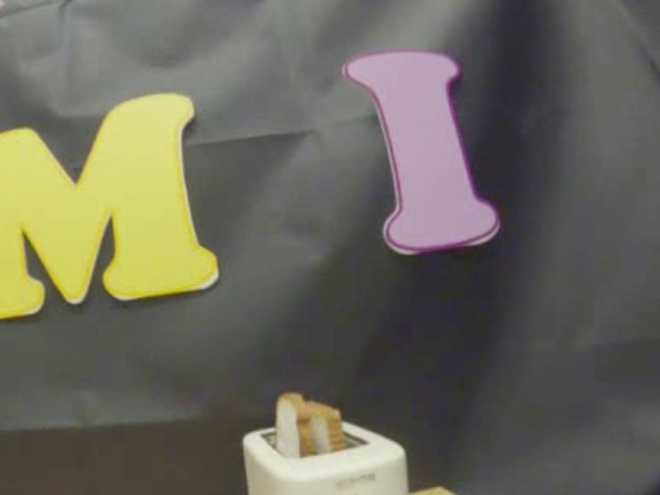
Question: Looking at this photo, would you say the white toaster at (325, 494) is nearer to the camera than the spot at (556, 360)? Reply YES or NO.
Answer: YES.

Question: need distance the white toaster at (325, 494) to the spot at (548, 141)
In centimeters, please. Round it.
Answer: 59 cm.

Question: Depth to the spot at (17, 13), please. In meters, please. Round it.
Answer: 0.77 m.

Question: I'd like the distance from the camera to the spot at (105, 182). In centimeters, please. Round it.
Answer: 67 cm.

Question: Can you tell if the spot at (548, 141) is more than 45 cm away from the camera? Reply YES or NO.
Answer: YES.

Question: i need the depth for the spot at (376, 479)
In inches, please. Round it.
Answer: 16 in.

